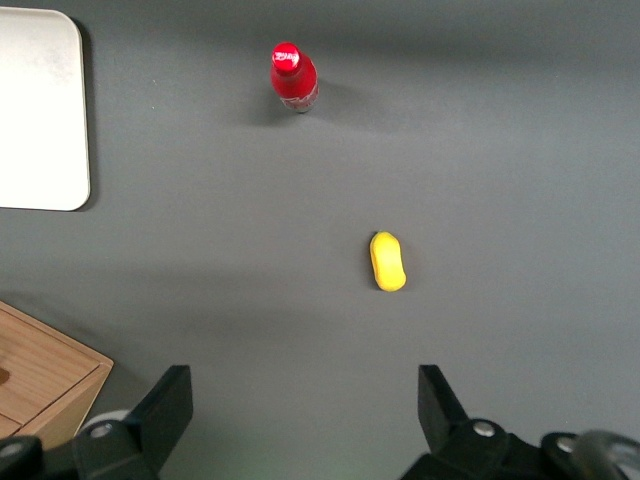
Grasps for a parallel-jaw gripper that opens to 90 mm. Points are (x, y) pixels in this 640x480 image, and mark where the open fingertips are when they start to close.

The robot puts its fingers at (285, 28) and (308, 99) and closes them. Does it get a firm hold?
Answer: Yes

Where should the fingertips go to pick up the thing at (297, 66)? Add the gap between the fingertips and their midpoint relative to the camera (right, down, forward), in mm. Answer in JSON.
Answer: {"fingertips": [[272, 102], [317, 42]], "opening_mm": 75, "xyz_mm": [-30, -170, 388]}

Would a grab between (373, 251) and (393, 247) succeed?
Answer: No

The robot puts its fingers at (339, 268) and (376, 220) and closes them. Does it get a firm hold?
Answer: No

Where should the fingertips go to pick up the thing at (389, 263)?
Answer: [[364, 264], [405, 255]]

